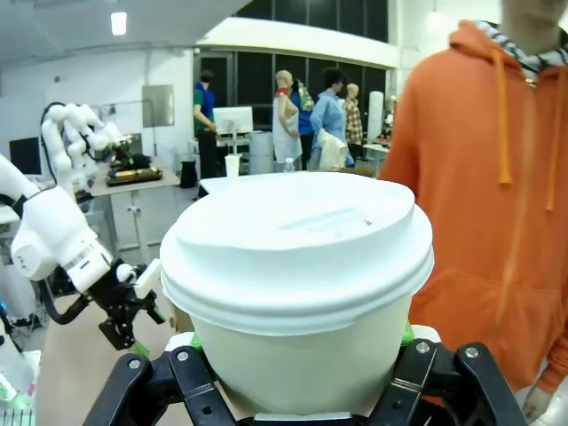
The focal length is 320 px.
Q: Find the real distance, not the image one, between the surface at (273, 400) and the surface at (26, 217). [centimetres] Answer in a sentence.
A: Measured in 3D, the distance from the surface at (273, 400) to the surface at (26, 217) is 54 cm.
Q: What distance is the surface at (60, 63) from the camera at in centimetres? Answer in a sentence.
A: In this image, the depth of the surface at (60, 63) is roughly 428 cm.
Q: Which object lies further away from the lens, the surface at (216, 147) or the surface at (273, 400)? Answer in a sentence.
A: When the surface at (216, 147) and the surface at (273, 400) are compared by camera distance, the farther is the surface at (216, 147).
Q: Guess how far the surface at (128, 64) is from the lens. [centimetres] Answer in a sentence.
A: The distance between the lens and the surface at (128, 64) is 490 cm.
Q: Report the depth value at the surface at (26, 217). [centimetres] Answer in a sentence.
A: Seen from the camera, the surface at (26, 217) lies at a depth of 41 cm.
Q: Find the distance between the surface at (178, 40) and the camera. [centimetres] Answer in a sentence.
A: The surface at (178, 40) has a depth from the camera of 486 cm.
